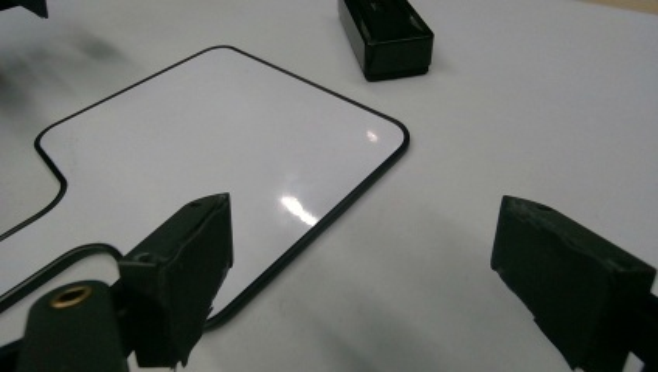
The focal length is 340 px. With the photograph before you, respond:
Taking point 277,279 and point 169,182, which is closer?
point 277,279

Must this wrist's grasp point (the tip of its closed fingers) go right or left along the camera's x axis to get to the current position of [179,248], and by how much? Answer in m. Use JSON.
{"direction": "left", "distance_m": 0.039}

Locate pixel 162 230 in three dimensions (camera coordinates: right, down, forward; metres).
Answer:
(-0.037, 0.010, 0.074)

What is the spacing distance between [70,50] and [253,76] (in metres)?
0.210

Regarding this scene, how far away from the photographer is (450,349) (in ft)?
0.405

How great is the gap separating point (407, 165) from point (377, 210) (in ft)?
0.114

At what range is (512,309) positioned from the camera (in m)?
0.130

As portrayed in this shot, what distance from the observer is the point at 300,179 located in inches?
7.13

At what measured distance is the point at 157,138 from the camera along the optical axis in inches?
8.45

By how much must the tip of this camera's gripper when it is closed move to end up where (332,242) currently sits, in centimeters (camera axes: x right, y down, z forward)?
(-0.7, 2.0, 4.5)

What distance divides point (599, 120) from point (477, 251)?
0.403ft

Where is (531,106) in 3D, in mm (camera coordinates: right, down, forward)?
(126, -49, 207)

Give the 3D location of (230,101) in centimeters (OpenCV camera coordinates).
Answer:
(-6.8, -5.9, 23.5)

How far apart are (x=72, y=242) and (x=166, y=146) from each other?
0.073 meters

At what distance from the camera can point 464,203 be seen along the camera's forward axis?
6.49 inches

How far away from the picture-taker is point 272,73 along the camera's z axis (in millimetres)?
254

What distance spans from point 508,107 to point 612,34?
0.414 ft

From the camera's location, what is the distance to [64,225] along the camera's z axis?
17.5 cm

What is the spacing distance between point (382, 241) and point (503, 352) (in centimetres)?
6.2

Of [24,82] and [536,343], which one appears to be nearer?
[536,343]

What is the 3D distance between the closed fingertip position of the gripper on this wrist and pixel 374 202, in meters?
0.059

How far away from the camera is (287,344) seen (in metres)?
0.129

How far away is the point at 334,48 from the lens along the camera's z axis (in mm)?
278

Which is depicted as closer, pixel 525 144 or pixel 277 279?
pixel 277 279

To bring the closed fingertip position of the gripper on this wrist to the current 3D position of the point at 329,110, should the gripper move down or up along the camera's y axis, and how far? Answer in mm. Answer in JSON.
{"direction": "up", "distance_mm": 55}

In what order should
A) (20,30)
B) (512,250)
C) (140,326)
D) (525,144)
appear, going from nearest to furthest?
1. (140,326)
2. (512,250)
3. (525,144)
4. (20,30)

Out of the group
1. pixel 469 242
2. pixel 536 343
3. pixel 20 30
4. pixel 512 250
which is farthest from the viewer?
pixel 20 30
